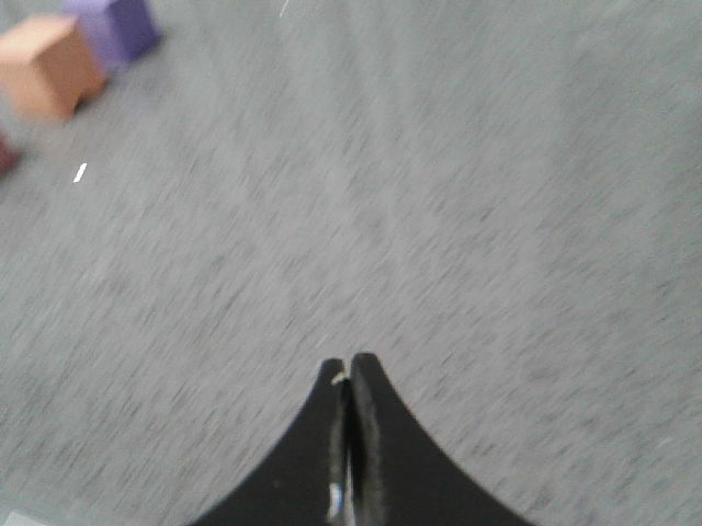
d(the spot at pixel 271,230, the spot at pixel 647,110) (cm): 27.1
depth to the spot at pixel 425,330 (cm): 27.6
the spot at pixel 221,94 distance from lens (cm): 47.9
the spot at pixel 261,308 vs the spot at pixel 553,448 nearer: spot at pixel 553,448
